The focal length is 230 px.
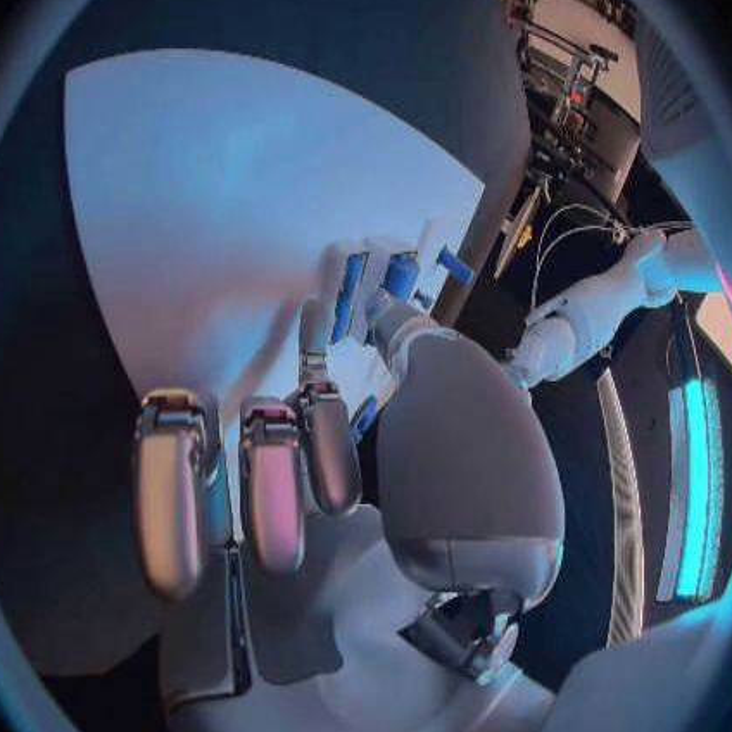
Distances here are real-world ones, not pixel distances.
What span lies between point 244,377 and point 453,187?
9.16 inches

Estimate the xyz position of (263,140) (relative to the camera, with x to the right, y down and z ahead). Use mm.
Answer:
(-38, -69, 67)

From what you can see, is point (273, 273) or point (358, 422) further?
point (358, 422)

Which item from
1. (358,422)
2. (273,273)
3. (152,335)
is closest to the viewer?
(152,335)

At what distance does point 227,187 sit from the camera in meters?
0.07

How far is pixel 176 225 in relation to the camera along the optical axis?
5.9 cm

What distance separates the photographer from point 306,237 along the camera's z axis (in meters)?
0.11

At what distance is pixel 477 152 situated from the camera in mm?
204

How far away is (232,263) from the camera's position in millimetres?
85

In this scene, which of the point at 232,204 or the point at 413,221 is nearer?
the point at 232,204

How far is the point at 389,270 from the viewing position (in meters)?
0.15

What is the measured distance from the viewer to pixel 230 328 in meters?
0.10

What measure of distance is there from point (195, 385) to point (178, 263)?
0.05 meters

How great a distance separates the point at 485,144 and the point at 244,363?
0.31 m

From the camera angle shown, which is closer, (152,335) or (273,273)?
(152,335)

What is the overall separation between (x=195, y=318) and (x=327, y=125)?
3.54 inches

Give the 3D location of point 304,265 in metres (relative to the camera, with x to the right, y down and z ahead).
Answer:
(-0.033, -0.044, 0.119)

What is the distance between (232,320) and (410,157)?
0.14 m

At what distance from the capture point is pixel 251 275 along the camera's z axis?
9.6 centimetres

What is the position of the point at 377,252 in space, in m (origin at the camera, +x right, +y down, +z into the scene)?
(0.007, -0.057, 0.140)

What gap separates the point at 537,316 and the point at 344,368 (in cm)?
37.4

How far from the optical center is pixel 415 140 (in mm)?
127

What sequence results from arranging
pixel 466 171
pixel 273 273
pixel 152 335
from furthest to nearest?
pixel 466 171
pixel 273 273
pixel 152 335
